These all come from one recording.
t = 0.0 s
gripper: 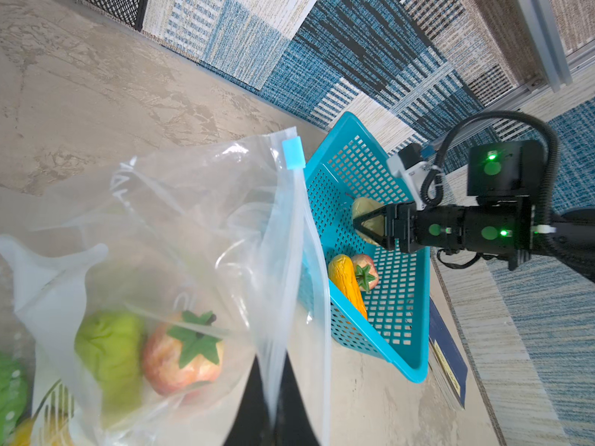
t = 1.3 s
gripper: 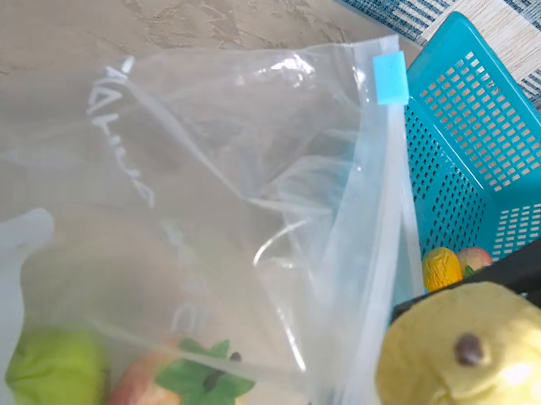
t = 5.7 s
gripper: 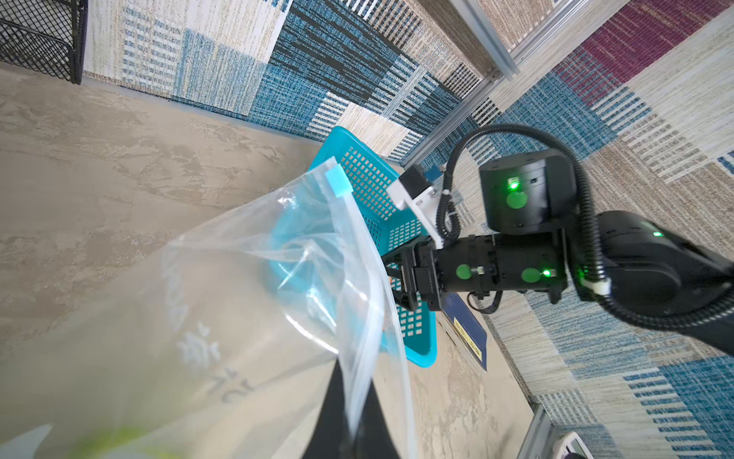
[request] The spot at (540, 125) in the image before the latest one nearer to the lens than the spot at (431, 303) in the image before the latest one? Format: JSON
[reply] {"result": false}
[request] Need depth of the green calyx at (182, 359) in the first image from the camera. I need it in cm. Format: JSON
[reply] {"result_cm": 18}
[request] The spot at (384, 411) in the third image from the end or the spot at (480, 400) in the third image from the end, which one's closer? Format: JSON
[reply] {"result": "spot at (384, 411) in the third image from the end"}
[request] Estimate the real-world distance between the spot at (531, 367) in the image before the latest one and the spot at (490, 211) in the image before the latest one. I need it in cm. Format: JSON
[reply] {"result_cm": 48}
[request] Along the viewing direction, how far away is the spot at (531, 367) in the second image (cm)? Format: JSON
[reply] {"result_cm": 9}
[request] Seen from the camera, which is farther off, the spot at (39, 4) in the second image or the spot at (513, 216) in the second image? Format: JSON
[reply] {"result": "spot at (513, 216) in the second image"}
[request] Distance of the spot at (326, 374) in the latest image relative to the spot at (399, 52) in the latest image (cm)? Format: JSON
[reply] {"result_cm": 59}
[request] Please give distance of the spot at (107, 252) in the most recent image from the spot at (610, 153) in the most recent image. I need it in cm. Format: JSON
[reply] {"result_cm": 88}
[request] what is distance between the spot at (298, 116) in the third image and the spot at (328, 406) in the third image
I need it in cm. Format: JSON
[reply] {"result_cm": 60}
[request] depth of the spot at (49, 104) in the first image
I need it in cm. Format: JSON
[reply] {"result_cm": 24}
